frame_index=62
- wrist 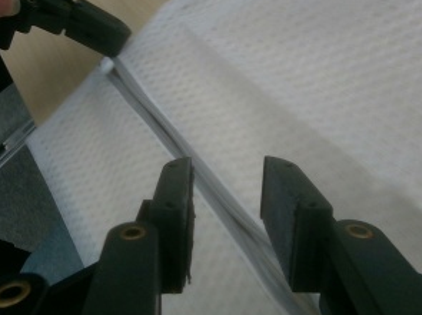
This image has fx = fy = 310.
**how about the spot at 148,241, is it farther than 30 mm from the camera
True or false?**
True.

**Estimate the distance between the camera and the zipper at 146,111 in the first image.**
Roughly 211 mm.

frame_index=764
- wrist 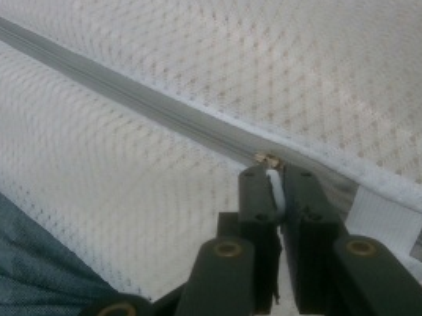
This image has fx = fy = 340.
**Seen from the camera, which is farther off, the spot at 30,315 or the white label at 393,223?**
The spot at 30,315.

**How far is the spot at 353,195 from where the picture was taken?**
Roughly 132 mm.

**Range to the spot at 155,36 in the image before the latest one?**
Roughly 233 mm.

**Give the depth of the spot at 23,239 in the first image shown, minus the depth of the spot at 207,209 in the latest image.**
737 mm.

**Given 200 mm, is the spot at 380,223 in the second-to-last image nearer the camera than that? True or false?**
True.

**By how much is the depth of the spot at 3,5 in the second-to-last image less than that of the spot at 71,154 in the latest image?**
41 mm.

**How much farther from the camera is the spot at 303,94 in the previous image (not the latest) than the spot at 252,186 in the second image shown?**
79 mm.

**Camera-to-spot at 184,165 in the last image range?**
Roughly 175 mm.

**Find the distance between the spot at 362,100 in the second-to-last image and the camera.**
Roughly 167 mm.

